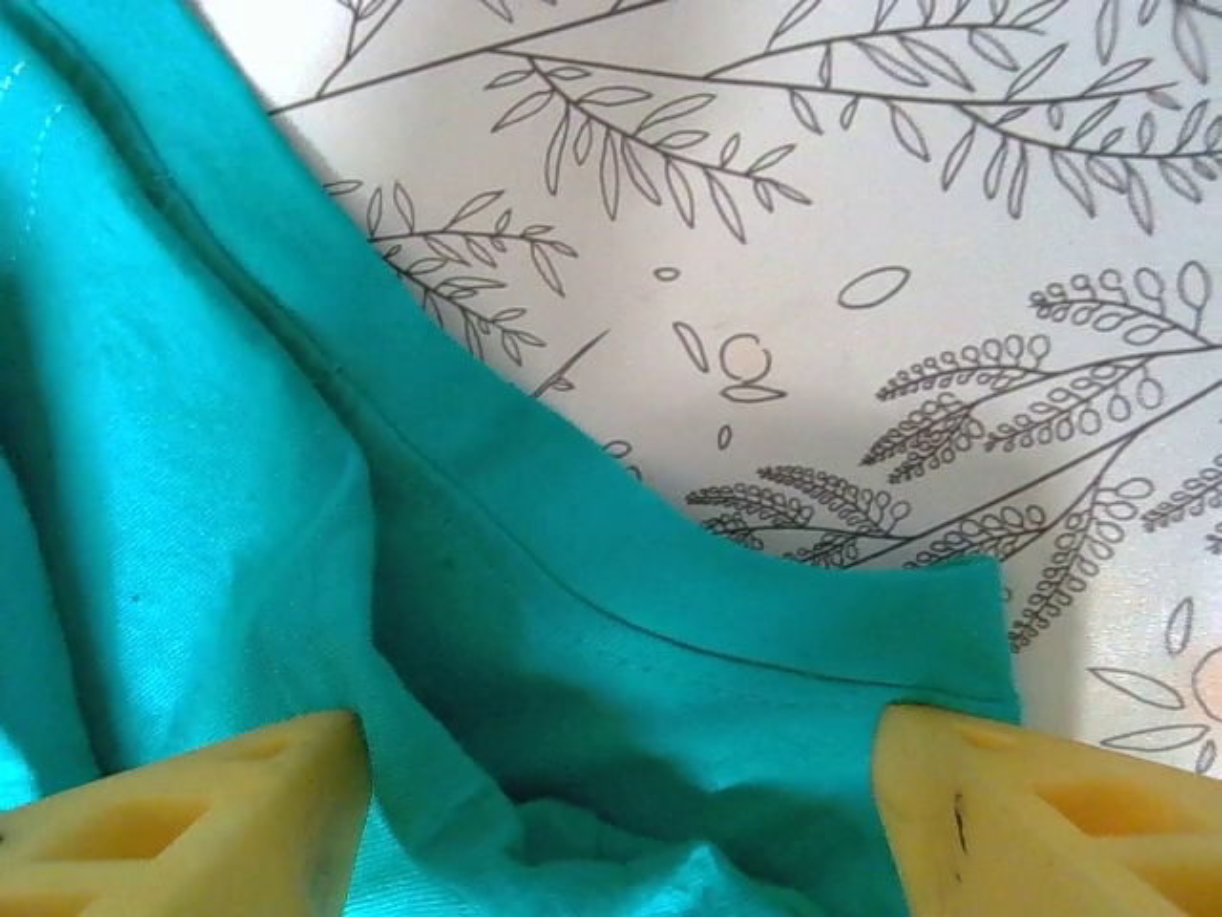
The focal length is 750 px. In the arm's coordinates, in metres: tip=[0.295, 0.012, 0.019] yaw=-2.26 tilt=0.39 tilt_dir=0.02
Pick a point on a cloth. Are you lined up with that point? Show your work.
Cloth: pixel (617, 705)
Where the gripper would land: (634, 725)
Offset right in the image ≈ -0.002 m
Offset up in the image ≈ 0.002 m
Image right, in the arm's axes = (cos(yaw), sin(yaw)) = (cos(-2.26), sin(-2.26)) = (-0.636, -0.772)
Image up, in the arm's axes = (-sin(yaw), cos(yaw)) = (0.772, -0.636)
Move = offset right · image right + offset up · image up = -0.002 · (-0.636, -0.772) + 0.002 · (0.772, -0.636) = (0.003, 0.000) m
Goal = tip + move = (0.295, 0.012) + (0.003, 0.000) = (0.298, 0.012) m
Distance to move = √(0.003² + 0.000²) = 0.003 m
Lined up (within 0.02 m)? 0.003 < 0.02, so yes
